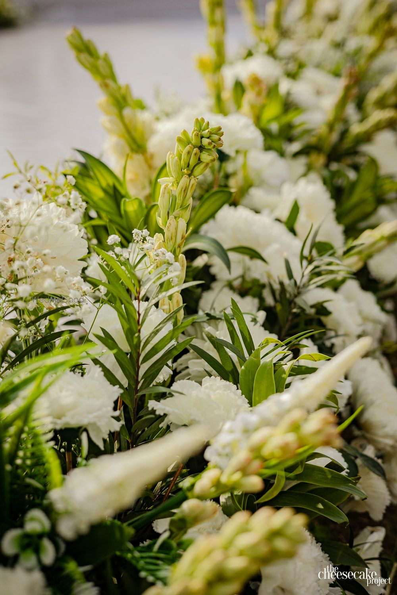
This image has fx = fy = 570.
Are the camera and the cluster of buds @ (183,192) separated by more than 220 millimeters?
yep

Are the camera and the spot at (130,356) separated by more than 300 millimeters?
yep

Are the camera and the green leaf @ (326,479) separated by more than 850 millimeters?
nope

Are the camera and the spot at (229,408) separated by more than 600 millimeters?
nope

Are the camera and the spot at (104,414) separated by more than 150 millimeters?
yep

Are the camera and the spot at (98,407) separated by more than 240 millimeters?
yep

